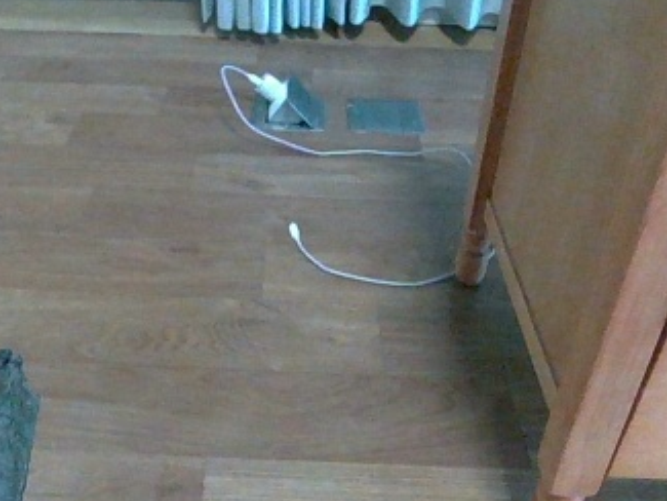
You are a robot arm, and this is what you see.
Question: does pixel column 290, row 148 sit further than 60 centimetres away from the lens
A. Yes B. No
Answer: A

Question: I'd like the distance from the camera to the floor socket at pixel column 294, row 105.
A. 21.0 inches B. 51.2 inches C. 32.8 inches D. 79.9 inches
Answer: B

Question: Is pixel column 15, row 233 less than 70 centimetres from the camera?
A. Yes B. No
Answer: B

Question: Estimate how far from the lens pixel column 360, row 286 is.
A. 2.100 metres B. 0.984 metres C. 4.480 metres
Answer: B

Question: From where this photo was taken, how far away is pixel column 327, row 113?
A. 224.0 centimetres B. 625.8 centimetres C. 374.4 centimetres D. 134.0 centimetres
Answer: D

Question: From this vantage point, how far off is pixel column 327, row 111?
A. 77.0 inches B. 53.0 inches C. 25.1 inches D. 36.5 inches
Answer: B

